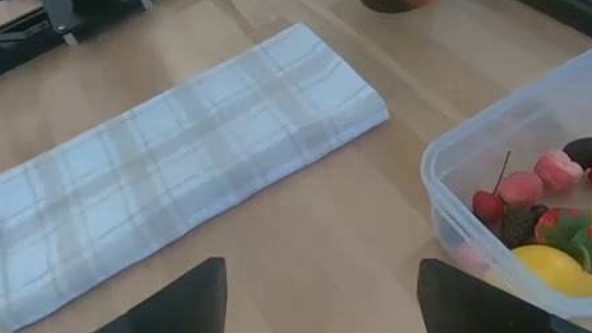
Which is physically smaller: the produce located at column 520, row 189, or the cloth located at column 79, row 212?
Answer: the produce
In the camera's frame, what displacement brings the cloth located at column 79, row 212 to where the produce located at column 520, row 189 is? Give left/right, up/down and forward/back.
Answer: 0.346 metres to the right, 0.016 metres up, 0.067 metres back
